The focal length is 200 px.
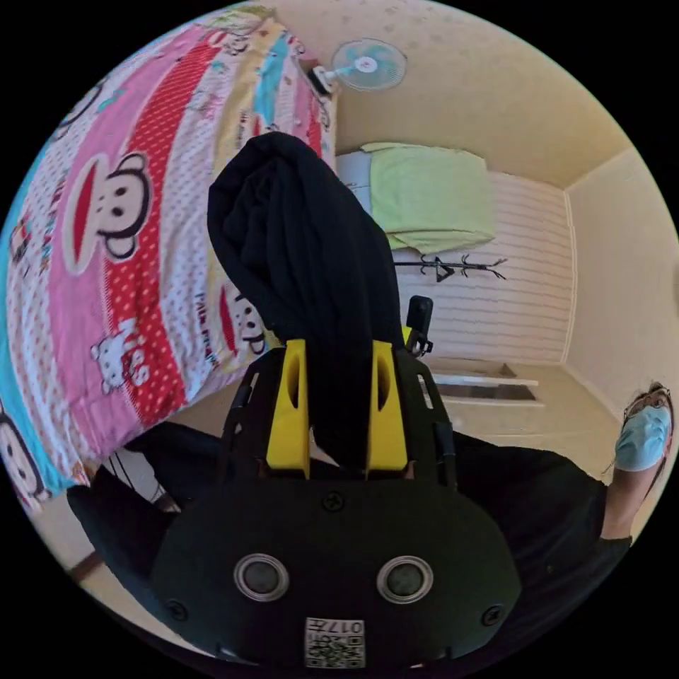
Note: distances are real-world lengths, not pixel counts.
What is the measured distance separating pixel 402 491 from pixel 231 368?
377 mm

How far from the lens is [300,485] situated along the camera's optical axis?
49 millimetres

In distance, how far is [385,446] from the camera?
0.217ft

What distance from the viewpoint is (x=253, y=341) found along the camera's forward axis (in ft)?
1.294

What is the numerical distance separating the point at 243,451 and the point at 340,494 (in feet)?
0.126

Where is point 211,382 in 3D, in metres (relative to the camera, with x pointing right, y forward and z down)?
(-0.235, 0.302, 0.064)

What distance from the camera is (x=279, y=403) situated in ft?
0.261

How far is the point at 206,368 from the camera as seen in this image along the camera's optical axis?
0.288 m

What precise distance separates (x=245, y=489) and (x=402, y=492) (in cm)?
4.6

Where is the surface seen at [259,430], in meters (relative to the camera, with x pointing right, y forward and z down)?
(-0.033, 0.069, 0.032)

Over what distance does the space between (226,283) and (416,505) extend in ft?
1.355

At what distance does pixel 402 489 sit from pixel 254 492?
0.142 feet

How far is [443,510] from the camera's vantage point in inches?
1.62

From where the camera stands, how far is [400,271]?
5.130 feet

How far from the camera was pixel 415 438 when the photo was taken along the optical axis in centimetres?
6.8

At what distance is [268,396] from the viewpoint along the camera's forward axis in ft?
0.269

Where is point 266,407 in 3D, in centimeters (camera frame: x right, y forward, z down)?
(-3.3, 7.8, 2.6)
